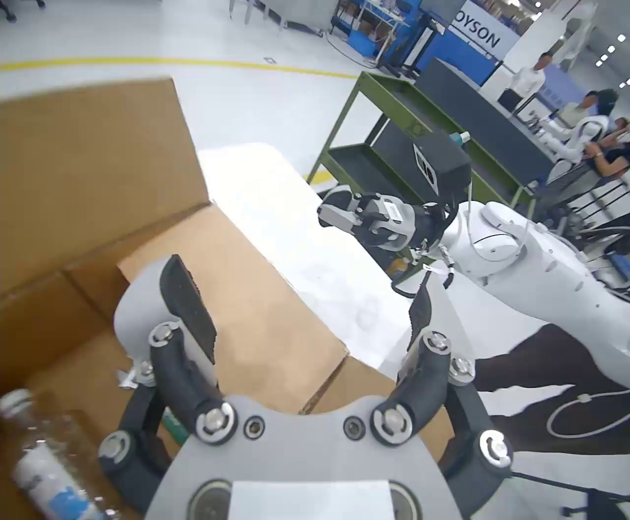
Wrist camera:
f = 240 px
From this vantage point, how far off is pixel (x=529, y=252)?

approx. 29.8 centimeters

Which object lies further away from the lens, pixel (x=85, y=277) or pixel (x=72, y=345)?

pixel (x=72, y=345)

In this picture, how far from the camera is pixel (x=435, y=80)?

approx. 107.8 centimeters

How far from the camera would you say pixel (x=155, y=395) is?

approx. 7.4 centimeters

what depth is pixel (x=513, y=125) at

approx. 94.6 centimeters

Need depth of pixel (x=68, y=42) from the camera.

approx. 139.8 centimeters

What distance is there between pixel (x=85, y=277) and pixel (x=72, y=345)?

approx. 11.9 centimeters

